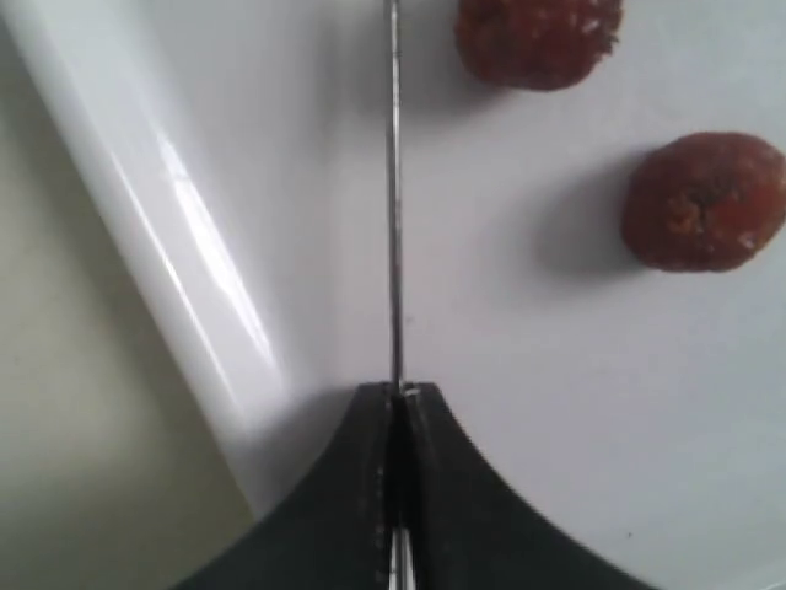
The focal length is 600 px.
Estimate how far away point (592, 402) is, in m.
0.125
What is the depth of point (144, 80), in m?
0.111
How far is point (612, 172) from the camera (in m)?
0.117
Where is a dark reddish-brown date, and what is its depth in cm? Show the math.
Pixel: (705, 205)
Edge pixels: (703, 133), (703, 271)
Size in pixels = 271 - 133 = 138 px
Physical size: about 2.4 cm
Distance = focal length * physical size / size in pixels = 600 * 2.4 / 138 = 10.4 cm
